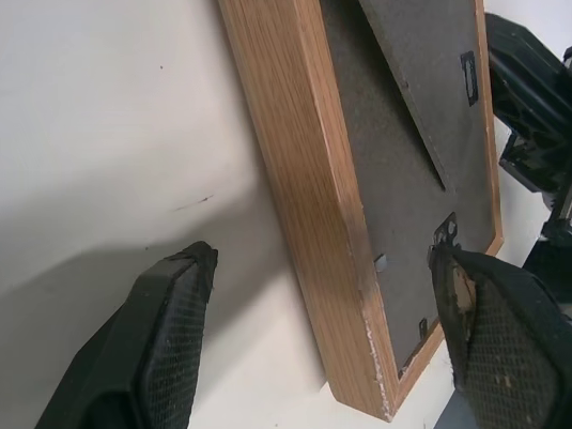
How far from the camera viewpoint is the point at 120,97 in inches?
3.72

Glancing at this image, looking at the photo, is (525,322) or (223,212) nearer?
(525,322)

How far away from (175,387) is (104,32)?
75mm

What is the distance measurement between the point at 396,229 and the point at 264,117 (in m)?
0.055

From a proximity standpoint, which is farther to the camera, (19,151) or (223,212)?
(223,212)

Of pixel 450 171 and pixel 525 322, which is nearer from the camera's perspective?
pixel 525 322

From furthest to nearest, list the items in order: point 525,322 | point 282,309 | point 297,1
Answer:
point 282,309, point 297,1, point 525,322

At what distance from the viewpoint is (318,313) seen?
13.0cm

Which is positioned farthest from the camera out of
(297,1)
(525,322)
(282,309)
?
(282,309)

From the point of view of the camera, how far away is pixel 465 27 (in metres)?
0.166

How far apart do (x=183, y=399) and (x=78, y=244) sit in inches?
1.56

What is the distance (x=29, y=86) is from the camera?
82mm

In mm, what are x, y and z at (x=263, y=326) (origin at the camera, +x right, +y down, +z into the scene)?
(-7, 35, 130)

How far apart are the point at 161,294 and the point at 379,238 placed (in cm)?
7.1

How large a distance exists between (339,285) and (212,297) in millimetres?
35

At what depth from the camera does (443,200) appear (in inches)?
6.33

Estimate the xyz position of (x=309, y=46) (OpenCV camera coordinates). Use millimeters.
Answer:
(5, -38, 95)

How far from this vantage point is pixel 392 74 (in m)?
0.126

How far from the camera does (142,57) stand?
0.320 ft

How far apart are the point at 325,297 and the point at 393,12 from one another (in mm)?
83

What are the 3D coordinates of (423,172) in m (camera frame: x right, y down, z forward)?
(0.048, -0.014, 0.147)

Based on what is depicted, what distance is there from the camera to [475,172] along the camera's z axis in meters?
0.184

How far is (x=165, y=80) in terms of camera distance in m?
0.102
